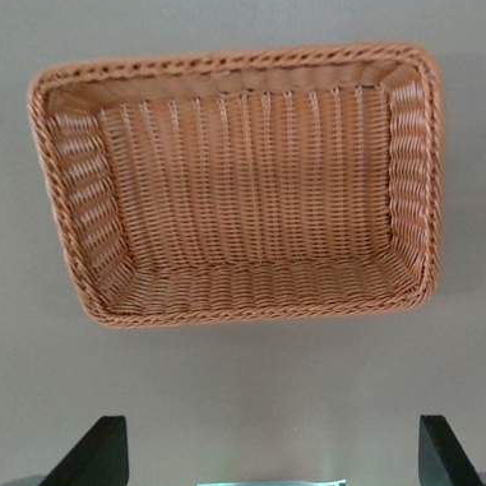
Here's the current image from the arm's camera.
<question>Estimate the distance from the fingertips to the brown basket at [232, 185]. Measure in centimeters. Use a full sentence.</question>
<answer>The gap from the gripper tips to the brown basket is around 35.2 cm.</answer>
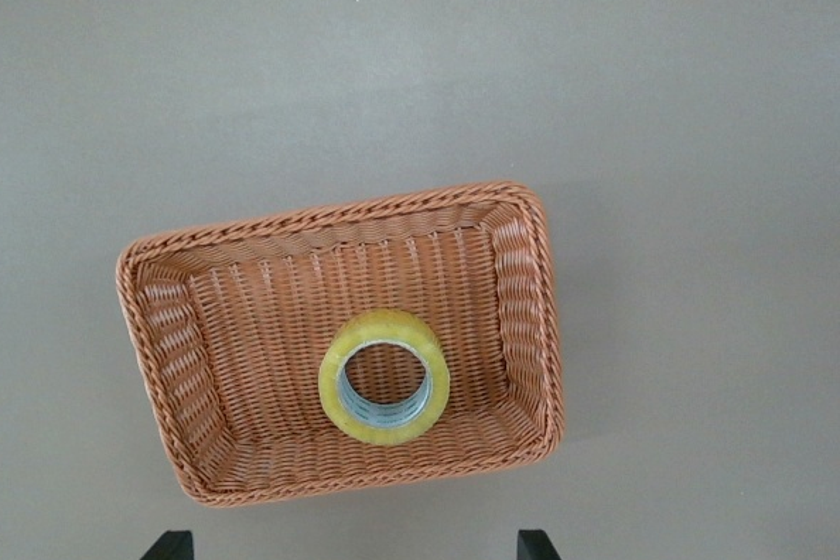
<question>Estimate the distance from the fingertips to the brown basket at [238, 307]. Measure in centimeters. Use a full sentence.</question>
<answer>The gap from the gripper tips to the brown basket is around 37.0 cm.</answer>
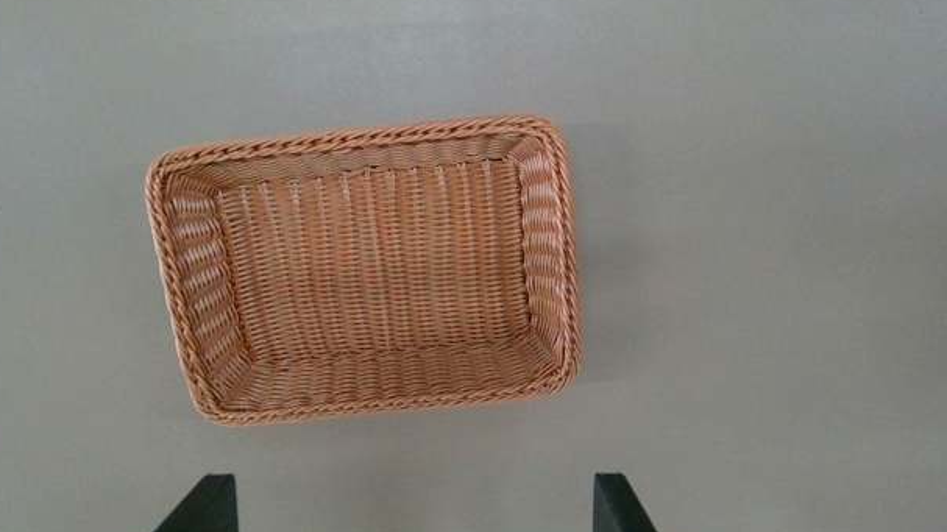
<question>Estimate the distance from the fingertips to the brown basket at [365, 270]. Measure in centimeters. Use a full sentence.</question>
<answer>The gap from the gripper tips to the brown basket is around 40.9 cm.</answer>
